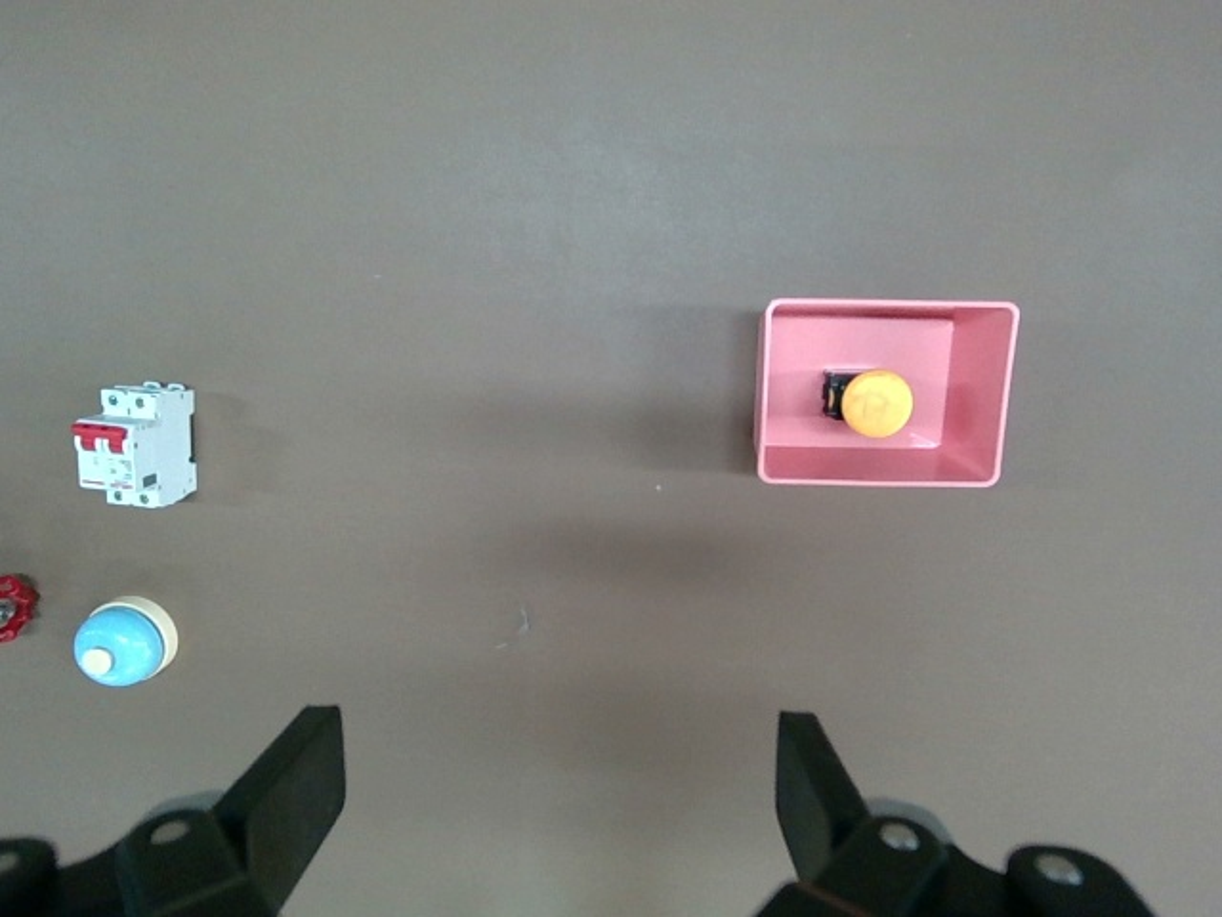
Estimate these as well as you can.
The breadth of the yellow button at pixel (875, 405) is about 3.8 cm.
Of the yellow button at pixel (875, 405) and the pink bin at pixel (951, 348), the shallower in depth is the yellow button.
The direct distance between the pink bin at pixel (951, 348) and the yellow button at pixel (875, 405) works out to 11.2 cm.
